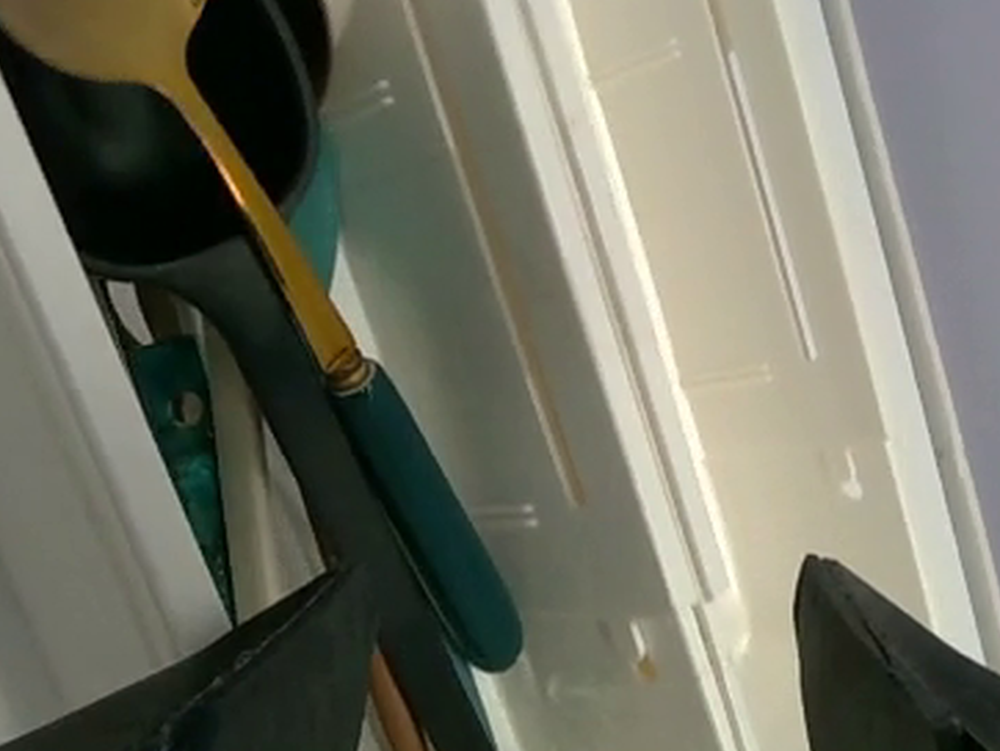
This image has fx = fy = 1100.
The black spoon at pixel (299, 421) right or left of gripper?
Left.

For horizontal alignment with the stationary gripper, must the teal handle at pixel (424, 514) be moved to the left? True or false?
False.

